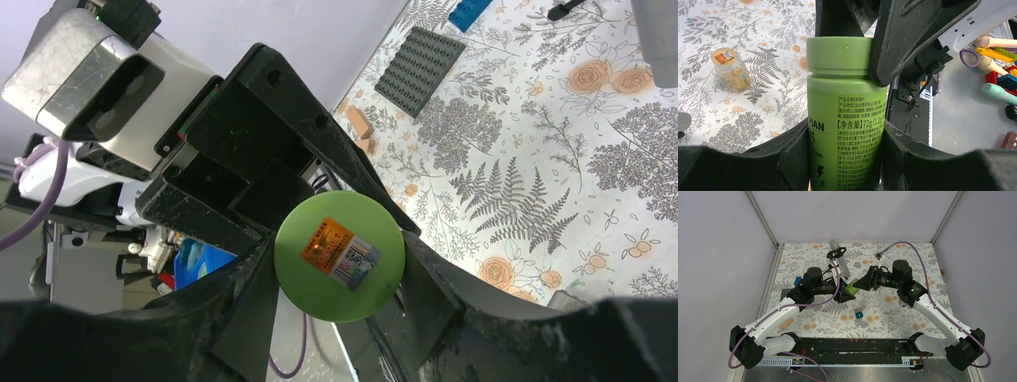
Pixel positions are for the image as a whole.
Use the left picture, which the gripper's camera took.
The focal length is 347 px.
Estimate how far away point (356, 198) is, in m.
0.13
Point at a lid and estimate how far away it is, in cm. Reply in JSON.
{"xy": [338, 254], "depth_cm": 12.5}
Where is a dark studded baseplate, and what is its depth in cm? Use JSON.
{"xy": [420, 72], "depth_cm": 55.4}
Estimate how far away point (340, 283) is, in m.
0.12
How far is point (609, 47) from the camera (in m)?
0.36
